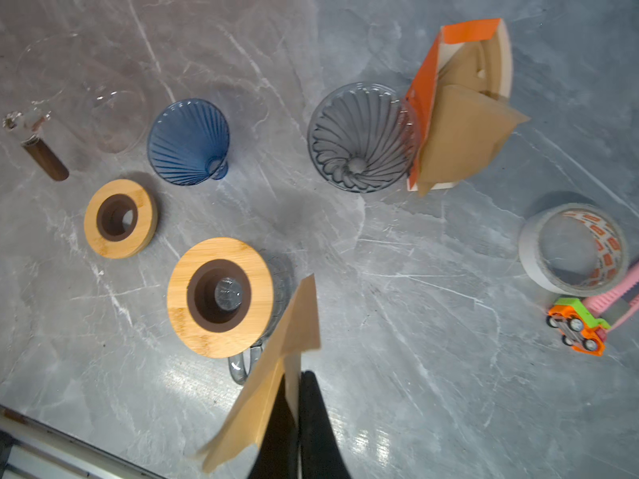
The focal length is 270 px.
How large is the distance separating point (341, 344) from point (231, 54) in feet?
1.345

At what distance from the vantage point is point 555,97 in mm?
347

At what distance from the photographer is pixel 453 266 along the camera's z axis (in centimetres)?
33.3

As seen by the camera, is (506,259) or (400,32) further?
(400,32)

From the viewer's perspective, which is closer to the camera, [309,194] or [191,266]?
[191,266]

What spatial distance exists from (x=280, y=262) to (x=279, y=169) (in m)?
0.118

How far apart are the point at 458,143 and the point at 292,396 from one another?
25.5 cm

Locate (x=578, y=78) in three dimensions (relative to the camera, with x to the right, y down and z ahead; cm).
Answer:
(31.8, -18.8, 34.8)

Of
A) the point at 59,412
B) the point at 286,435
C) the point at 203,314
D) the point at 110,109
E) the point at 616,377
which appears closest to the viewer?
the point at 286,435

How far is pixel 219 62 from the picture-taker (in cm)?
38.3

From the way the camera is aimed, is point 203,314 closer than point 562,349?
Yes

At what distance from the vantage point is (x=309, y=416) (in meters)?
0.073

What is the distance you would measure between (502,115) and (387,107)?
105 millimetres

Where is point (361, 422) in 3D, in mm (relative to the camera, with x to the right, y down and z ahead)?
(47, 199, 321)

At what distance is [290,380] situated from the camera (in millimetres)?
82

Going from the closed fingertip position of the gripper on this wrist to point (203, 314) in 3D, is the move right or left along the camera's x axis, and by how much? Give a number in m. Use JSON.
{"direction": "left", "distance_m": 0.099}

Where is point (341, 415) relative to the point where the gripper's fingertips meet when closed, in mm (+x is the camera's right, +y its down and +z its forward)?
(32, 145, 228)

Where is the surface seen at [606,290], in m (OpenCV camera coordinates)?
(0.294, 0.049, 0.298)

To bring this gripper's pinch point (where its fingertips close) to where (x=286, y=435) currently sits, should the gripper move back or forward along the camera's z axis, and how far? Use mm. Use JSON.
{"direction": "back", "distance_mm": 28}

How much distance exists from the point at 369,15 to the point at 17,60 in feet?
1.881

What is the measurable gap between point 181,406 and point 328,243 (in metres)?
0.268

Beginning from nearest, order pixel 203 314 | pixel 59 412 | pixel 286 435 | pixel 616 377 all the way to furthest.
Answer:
pixel 286 435
pixel 203 314
pixel 616 377
pixel 59 412

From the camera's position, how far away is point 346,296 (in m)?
0.337

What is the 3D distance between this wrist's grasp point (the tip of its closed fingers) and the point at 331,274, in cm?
24.6

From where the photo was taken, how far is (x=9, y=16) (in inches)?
16.49

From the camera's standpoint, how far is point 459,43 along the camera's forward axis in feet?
0.846

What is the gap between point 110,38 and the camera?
15.76 inches
